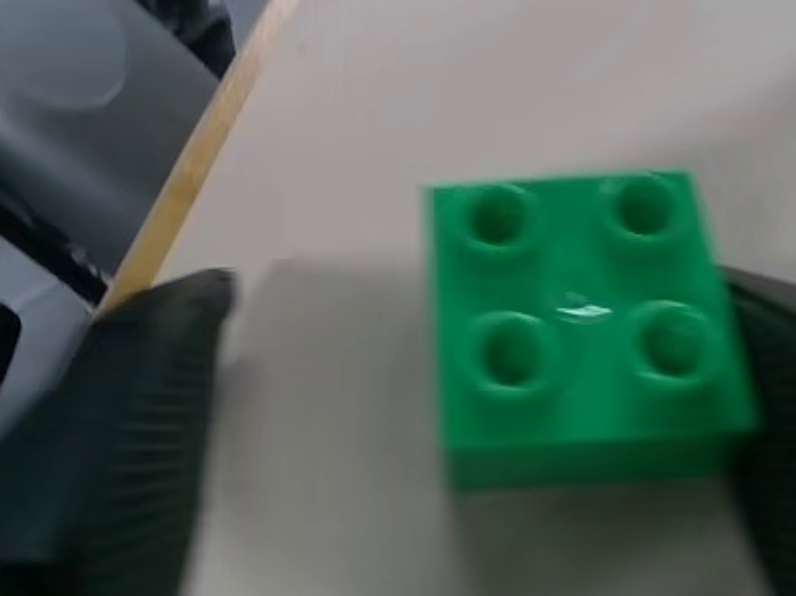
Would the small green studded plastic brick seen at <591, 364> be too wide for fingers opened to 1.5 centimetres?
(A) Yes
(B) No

A

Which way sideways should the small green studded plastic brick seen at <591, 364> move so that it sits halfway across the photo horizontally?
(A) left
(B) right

A

